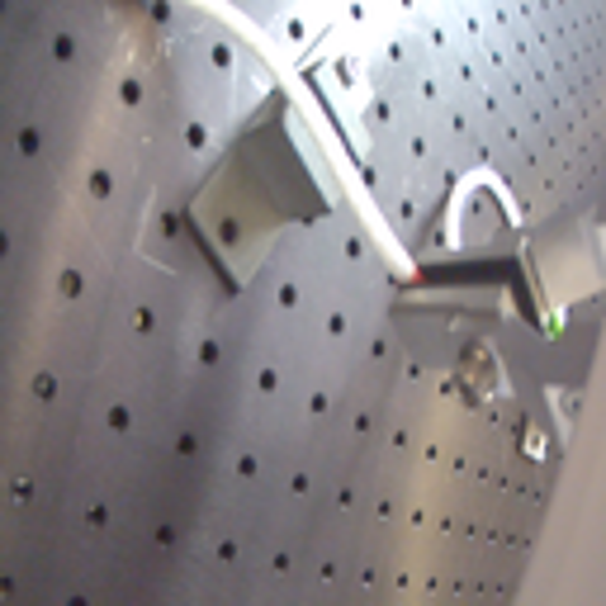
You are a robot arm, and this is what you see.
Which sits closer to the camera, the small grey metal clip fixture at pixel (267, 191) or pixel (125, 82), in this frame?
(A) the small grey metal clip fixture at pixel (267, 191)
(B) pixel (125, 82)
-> B
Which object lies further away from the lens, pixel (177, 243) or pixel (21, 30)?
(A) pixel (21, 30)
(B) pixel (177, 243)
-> B
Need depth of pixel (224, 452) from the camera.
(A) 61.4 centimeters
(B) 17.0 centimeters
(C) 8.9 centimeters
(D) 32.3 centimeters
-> B
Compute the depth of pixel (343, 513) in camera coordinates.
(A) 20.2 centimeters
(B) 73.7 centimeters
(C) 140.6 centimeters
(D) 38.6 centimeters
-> A
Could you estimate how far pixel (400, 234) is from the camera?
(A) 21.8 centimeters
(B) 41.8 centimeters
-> A
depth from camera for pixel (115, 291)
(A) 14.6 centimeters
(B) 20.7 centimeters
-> A
